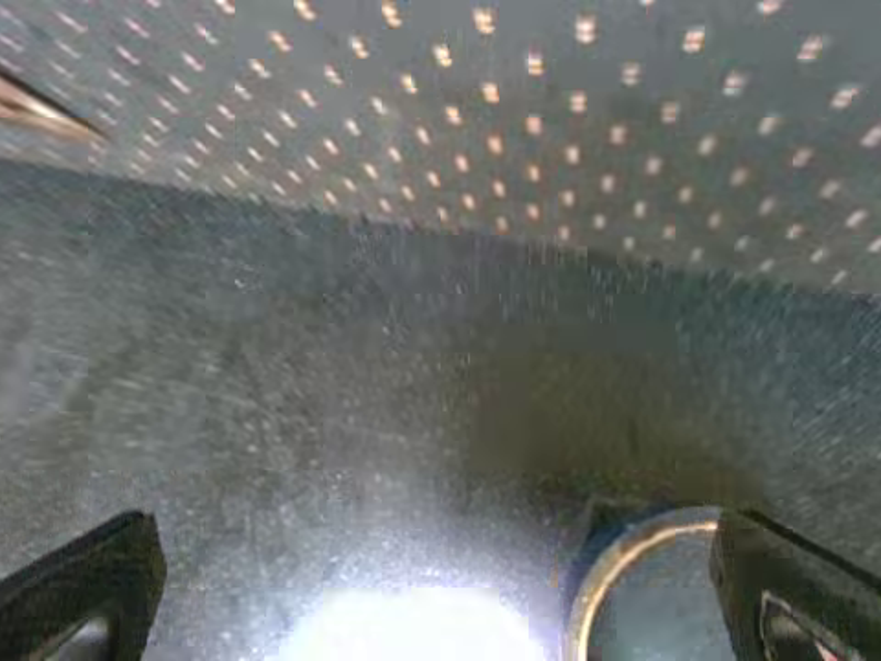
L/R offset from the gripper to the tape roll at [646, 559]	right: 7.6 cm
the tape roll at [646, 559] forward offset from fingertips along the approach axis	8.4 cm
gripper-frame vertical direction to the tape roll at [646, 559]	down
